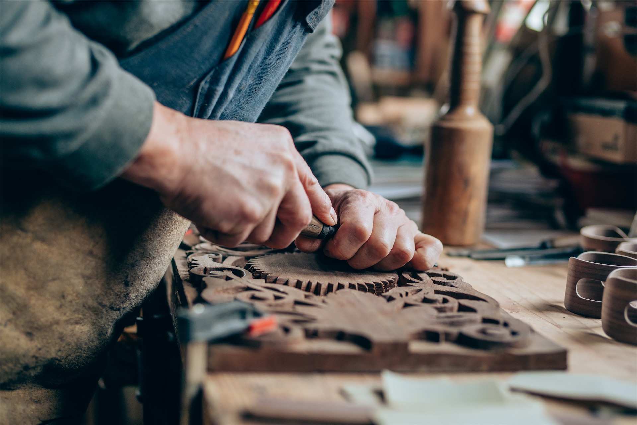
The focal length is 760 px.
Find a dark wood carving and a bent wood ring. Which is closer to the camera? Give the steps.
Dark wood carving: at (362, 318), depth ≈ 71.4 cm
Bent wood ring: at (601, 238), depth ≈ 99.5 cm
Comparison: 71.4 < 99.5
Answer: dark wood carving
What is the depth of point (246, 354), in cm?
65.8
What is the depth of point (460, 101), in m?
1.172
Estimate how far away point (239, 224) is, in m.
0.752
